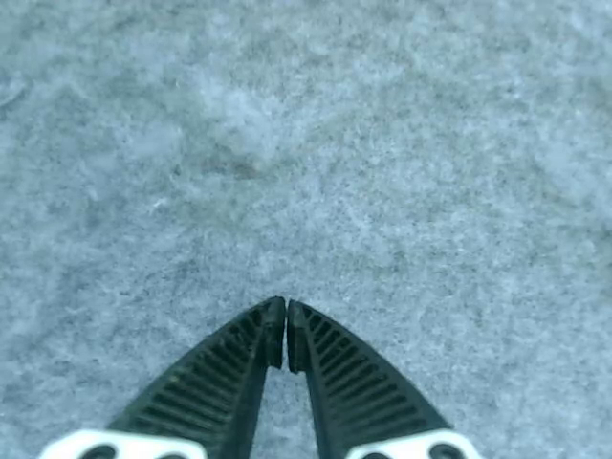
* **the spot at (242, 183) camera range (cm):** 14.2
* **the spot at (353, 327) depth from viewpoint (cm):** 13.5
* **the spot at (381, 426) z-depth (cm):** 8.1
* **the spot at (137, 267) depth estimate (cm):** 13.9
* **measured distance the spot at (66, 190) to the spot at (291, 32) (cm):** 9.2
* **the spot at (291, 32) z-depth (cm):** 15.0
